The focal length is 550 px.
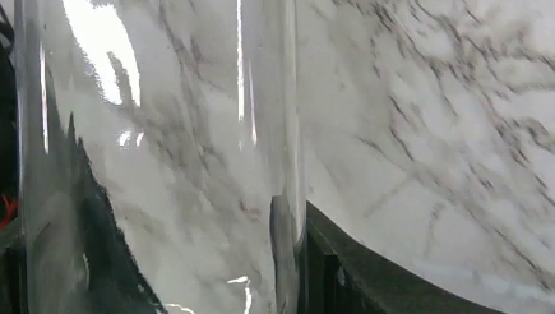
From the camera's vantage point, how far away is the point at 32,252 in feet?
0.32

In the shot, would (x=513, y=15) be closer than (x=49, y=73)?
No

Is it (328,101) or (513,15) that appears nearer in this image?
(513,15)

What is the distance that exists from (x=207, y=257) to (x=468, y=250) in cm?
18.2

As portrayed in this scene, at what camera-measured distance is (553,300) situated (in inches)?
9.54

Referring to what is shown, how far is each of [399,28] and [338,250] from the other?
17.6 centimetres

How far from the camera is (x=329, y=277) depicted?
9.4 centimetres

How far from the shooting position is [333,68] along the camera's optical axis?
269mm

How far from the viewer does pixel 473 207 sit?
0.822 feet

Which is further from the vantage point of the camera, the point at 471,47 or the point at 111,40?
the point at 471,47

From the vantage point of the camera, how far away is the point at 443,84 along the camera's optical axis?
9.97 inches

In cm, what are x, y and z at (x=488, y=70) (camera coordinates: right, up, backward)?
(8.8, 3.7, -24.7)

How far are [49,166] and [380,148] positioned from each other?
18.7cm

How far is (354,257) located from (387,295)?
0.02m

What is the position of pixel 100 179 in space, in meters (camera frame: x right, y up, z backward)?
(-0.031, -0.004, -0.094)

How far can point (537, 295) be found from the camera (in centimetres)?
24.4

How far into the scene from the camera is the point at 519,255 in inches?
9.66

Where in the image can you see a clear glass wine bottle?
(156, 86)
